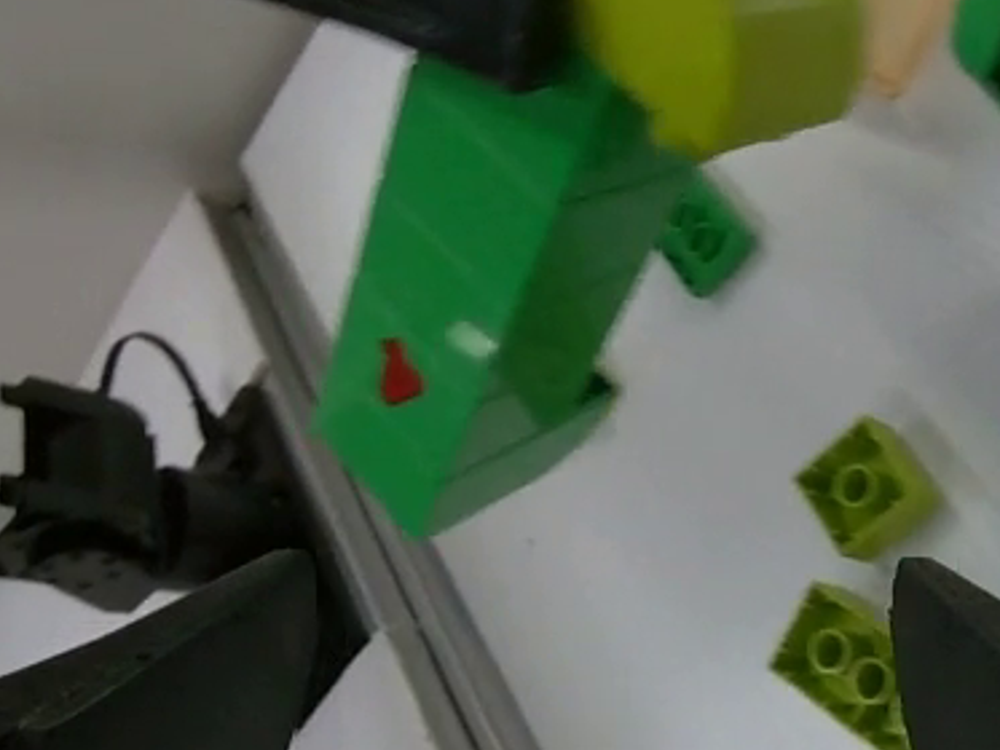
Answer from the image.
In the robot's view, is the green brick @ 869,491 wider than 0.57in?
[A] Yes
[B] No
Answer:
A
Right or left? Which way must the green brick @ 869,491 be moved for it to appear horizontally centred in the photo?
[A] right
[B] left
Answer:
B
